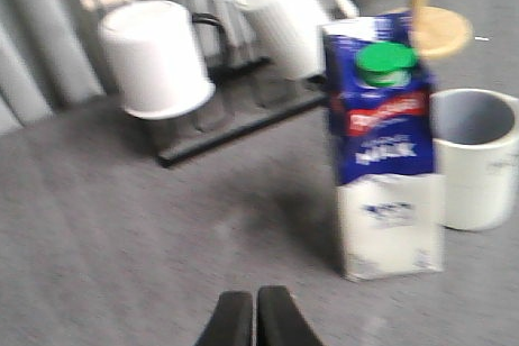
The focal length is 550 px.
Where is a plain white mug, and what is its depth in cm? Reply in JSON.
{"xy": [149, 42], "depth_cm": 50.8}
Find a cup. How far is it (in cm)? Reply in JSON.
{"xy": [482, 126], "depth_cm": 49.1}
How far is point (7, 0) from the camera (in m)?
0.657
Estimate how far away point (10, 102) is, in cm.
71.5
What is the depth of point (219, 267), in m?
0.500
